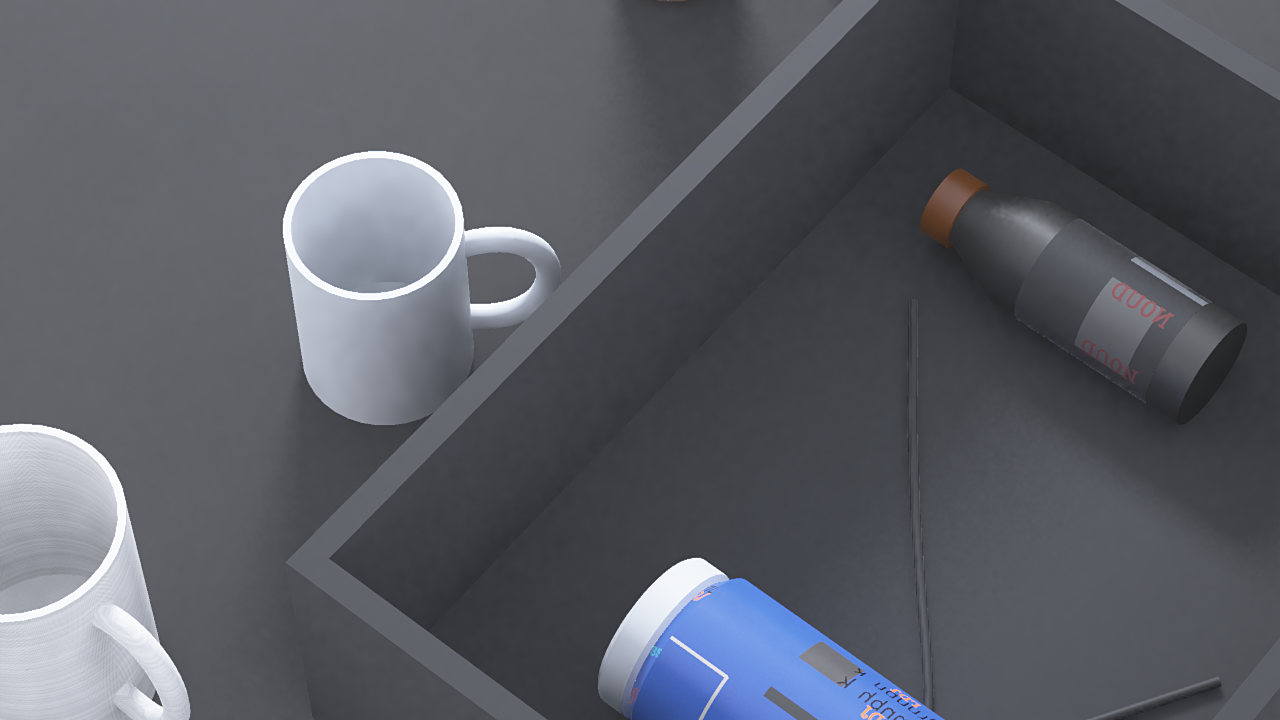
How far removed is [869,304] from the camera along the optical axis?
1.512m

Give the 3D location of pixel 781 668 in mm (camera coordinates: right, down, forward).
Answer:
(51, 111, 1340)

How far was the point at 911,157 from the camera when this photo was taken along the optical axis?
5.090 ft

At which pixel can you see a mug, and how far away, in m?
(388, 248), 1.500 m

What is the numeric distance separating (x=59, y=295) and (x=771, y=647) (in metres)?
0.360

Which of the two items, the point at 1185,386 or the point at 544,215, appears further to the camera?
the point at 544,215

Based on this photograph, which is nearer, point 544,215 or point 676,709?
point 676,709

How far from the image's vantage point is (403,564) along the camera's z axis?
1375mm

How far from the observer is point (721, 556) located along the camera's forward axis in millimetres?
1450

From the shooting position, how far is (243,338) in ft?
4.959

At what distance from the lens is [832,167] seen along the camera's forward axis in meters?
1.510

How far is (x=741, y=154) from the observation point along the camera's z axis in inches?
55.95

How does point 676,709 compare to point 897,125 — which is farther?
point 897,125

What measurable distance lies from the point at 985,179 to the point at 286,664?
14.07 inches

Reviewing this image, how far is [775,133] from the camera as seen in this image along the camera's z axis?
4.717 feet

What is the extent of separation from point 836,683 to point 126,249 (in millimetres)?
380

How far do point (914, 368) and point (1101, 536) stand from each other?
0.103 m

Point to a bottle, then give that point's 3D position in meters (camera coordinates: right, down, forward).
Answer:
(1088,294), at (0.176, -0.026, 1.461)

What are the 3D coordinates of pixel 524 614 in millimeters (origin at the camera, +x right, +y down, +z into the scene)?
(-45, 98, 1437)
